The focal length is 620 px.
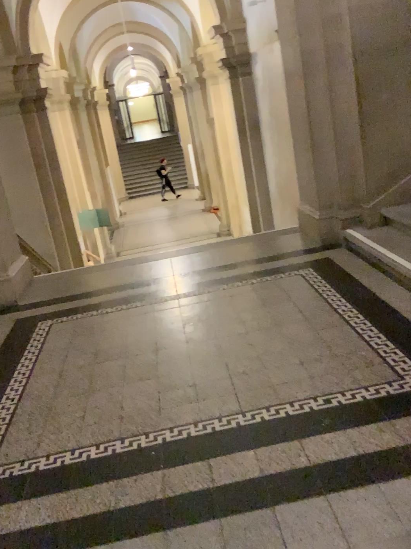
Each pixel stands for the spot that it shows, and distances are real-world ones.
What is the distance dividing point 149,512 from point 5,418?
1327 mm

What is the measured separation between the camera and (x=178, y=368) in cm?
366

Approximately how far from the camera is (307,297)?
4453 millimetres

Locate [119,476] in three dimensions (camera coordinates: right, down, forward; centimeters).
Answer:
(-37, 86, 268)

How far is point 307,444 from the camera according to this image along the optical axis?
8.76 ft

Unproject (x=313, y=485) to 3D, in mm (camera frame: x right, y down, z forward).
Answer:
(414, 807, 2392)

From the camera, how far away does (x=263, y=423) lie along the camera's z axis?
2.90 m

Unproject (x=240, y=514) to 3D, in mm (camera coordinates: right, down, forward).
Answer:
(127, 882, 2300)

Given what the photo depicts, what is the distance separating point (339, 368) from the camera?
3310 mm

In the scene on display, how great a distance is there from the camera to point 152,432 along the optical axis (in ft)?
9.83

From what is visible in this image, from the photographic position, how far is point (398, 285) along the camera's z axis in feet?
13.9

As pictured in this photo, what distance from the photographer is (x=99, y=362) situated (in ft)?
13.0

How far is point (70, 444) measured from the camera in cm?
302
